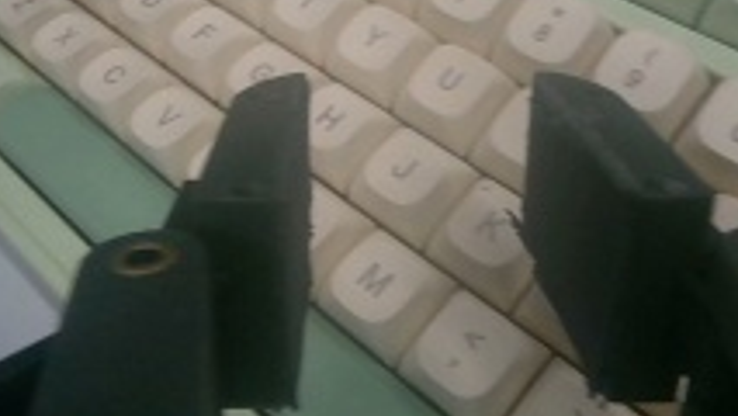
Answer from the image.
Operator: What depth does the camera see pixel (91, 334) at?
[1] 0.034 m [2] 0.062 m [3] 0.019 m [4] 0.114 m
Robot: 2
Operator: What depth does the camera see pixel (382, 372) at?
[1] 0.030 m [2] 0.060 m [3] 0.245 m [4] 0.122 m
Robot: 4
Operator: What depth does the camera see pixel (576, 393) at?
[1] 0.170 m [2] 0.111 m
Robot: 2
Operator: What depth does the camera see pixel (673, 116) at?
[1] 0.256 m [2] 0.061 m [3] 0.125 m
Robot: 3
